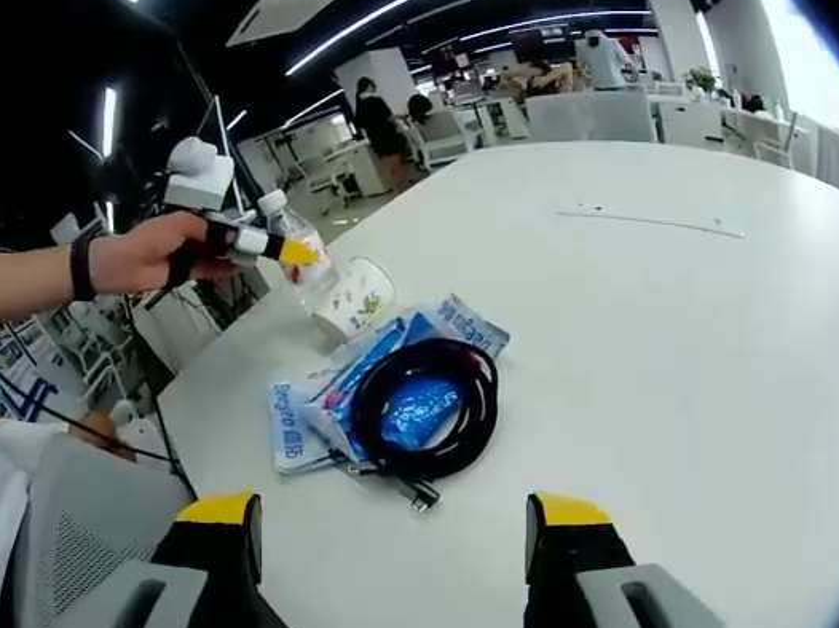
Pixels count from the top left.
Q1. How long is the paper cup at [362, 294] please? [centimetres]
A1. around 9.1 centimetres

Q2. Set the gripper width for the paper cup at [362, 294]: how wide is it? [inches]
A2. around 2.2 inches

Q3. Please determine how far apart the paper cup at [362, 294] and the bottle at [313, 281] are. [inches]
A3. around 3.0 inches

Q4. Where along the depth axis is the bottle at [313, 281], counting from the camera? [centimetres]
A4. around 38.5 centimetres

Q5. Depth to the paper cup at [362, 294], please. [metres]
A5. around 0.344 metres

